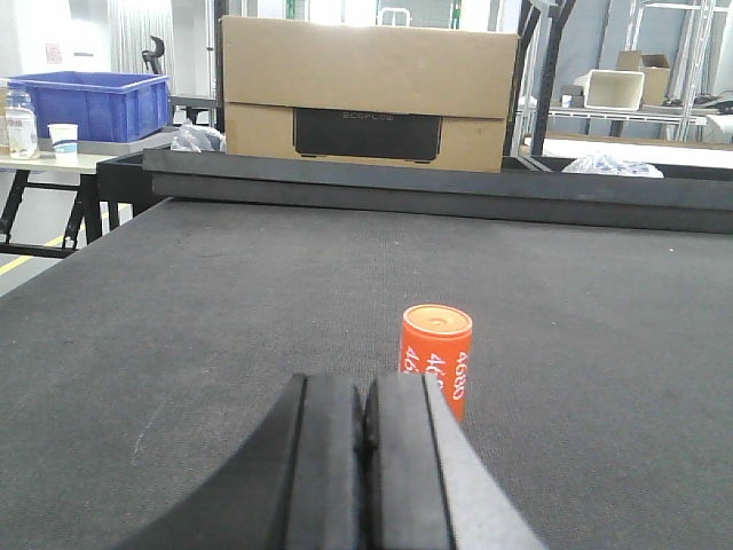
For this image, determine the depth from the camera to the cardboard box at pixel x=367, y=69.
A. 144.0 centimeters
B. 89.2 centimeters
B
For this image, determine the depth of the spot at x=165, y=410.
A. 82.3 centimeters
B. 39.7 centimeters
B
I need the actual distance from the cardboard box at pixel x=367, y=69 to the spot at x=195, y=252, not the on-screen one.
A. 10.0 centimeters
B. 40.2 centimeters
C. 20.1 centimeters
B
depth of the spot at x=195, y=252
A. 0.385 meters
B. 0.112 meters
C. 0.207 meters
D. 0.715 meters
D
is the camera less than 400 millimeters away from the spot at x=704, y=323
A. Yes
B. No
B
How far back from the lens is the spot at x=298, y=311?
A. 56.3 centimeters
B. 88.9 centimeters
A
